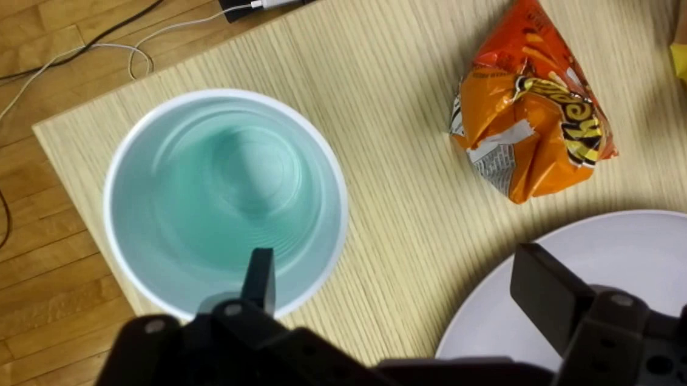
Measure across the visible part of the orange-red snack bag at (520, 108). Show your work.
Physical size ≈ 8.8 cm
Opposite edges: (481, 47), (570, 185)
Size in the image = √((570 - 481)² + (185 - 47)²) = 164 px
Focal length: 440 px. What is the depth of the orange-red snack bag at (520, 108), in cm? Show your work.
Distance = focal length · physical size / size in the image = 440 · 8.8 / 164 = 23.6 cm
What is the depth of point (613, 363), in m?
0.086
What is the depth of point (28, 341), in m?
1.050
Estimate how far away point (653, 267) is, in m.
0.309
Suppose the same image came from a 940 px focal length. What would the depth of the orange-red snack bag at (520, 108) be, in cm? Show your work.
Distance = focal length · physical size / size in the image = 940 · 8.8 / 164 = 50.4 cm
